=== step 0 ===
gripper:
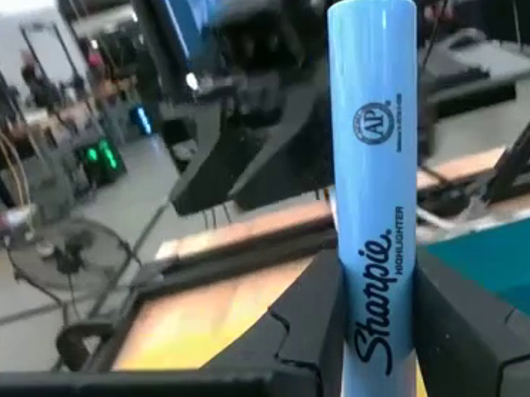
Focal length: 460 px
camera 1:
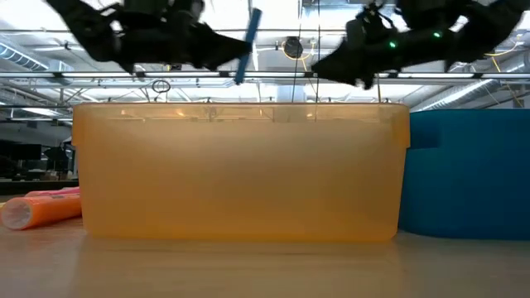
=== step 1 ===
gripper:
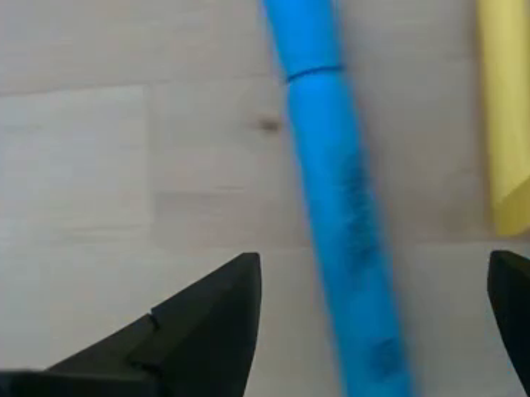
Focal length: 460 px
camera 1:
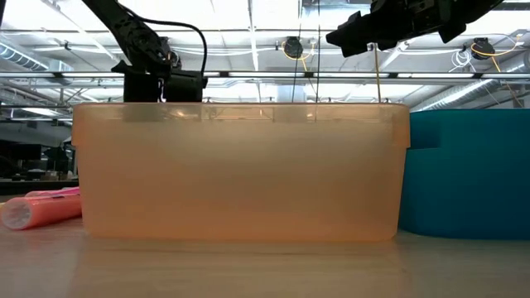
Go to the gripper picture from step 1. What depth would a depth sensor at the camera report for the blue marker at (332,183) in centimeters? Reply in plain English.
It's 11 centimetres away.
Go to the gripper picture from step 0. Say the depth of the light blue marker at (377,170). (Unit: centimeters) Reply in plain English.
Somewhere near 9 centimetres.
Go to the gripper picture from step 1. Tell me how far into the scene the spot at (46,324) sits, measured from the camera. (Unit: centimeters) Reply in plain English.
Around 15 centimetres.
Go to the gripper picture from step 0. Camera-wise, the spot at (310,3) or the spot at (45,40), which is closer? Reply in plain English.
The nearer one is the spot at (310,3).
